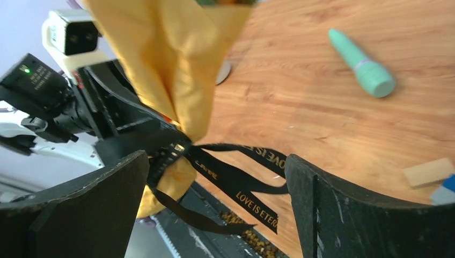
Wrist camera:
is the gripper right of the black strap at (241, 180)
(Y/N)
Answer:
N.
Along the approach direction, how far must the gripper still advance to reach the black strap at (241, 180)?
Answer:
The black strap at (241, 180) is 1.9 inches ahead.
